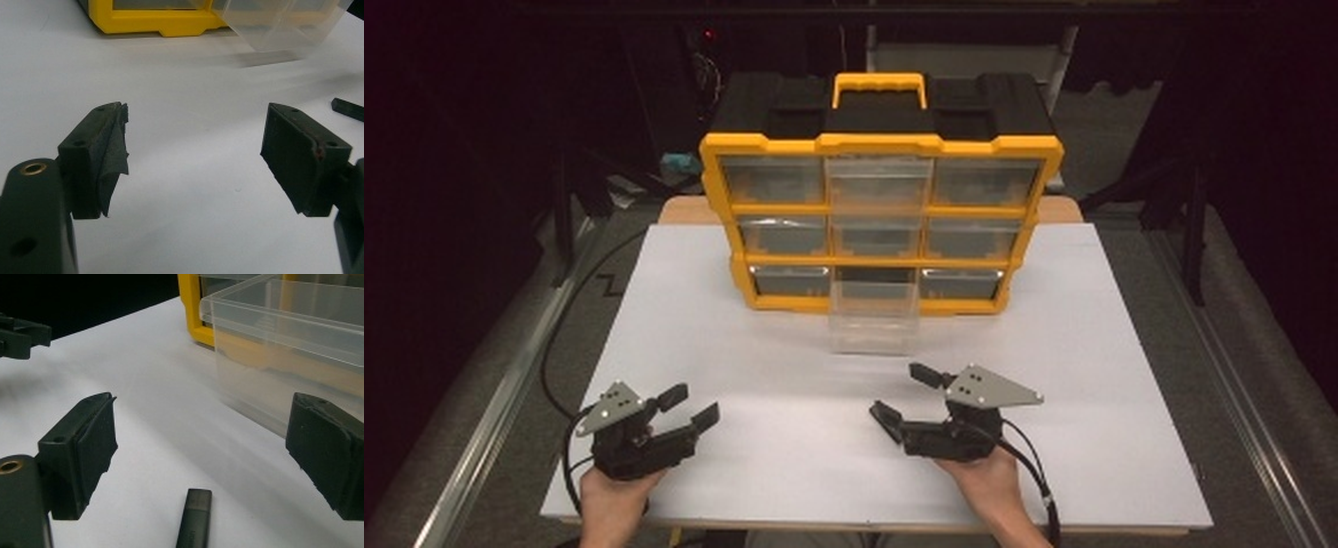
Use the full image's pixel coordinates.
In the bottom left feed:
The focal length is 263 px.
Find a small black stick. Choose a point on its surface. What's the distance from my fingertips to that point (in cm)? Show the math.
Where the fingertips would meet: at (200, 418), depth ≈ 11.2 cm
Small black stick: at (194, 517), depth ≈ 15.3 cm
Ahead = object depth − fingertip depth = 15.3 − 11.2 = 4.1 cm
Right of the fingertips ≈ 0.0 cm
Down from the fingertips ≈ 6.0 cm
Distance = √(ahead² + right² + down²) = √(4.1² + 0.0² + 6.0²) = 7.3 cm
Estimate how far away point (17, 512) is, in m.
0.051
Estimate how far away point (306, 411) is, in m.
0.089
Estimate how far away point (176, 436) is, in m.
0.222
